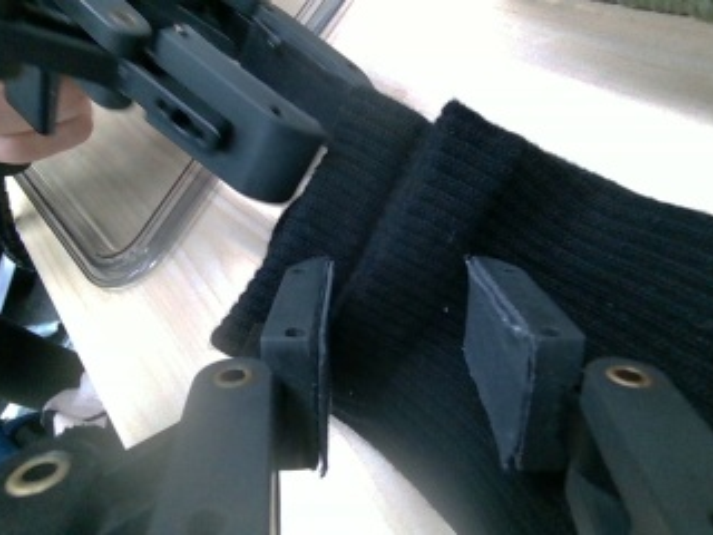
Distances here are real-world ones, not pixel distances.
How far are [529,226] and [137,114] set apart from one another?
207 millimetres

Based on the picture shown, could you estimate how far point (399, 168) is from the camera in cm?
10.7

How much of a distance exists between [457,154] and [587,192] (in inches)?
1.07

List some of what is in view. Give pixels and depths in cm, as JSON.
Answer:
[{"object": "sock", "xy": [609, 257], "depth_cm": 9.2}]

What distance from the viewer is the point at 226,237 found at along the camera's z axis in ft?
0.58

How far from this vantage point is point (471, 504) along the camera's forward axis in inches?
3.42

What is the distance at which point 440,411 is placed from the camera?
94 mm

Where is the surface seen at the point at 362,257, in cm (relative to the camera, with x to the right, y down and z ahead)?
(0.1, -0.2, 10.6)

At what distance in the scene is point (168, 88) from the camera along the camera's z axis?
104 millimetres

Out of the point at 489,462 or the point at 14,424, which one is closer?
the point at 489,462

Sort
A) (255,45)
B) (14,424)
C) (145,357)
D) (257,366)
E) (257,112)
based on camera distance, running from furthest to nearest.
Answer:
(14,424) → (145,357) → (255,45) → (257,112) → (257,366)

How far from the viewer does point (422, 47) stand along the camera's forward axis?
6.37 inches

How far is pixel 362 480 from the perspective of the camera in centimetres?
12.3

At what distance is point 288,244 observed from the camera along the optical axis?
11.9cm

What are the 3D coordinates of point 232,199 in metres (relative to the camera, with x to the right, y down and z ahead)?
(-0.046, -0.025, 0.181)

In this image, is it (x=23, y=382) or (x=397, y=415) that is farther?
(x=23, y=382)

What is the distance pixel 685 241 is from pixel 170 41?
11.0 centimetres

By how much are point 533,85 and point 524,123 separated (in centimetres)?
1.2
